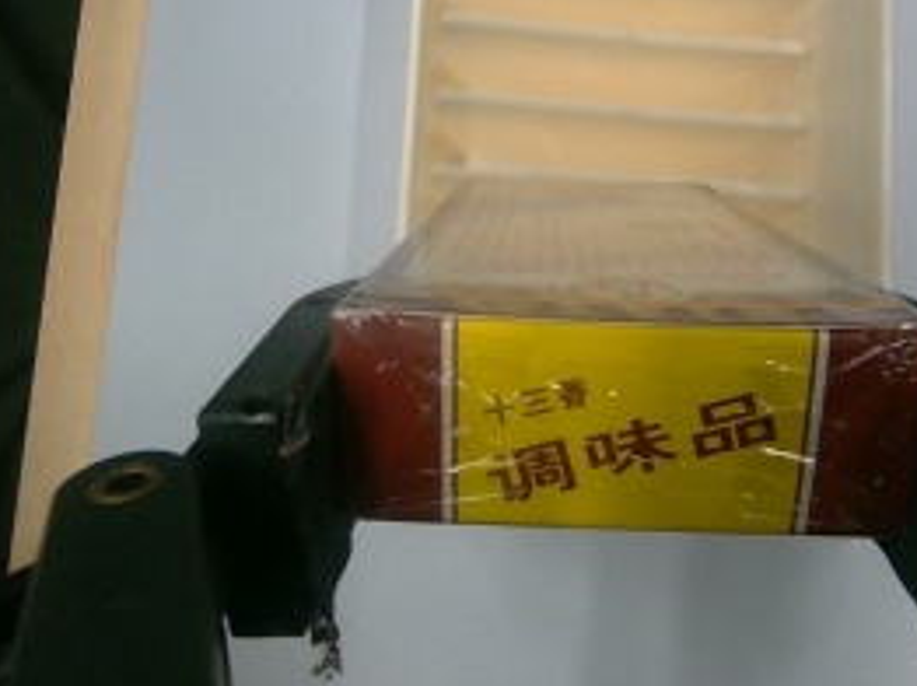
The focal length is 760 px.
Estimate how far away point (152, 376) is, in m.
0.292
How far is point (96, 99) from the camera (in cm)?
31.5
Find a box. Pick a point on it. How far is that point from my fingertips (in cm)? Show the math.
Where the fingertips would meet: at (587, 344), depth ≈ 11.2 cm
Box: at (649, 40), depth ≈ 25.3 cm
Forward = object depth − fingertip depth = 25.3 − 11.2 = 14.1 cm
Right of the fingertips ≈ 3.2 cm
Down from the fingertips ≈ -9.3 cm
Straight-line distance = √(forward² + right² + down²) = √(14.1² + 3.2² + (-9.3)²) = 17.2 cm
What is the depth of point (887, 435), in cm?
7.6
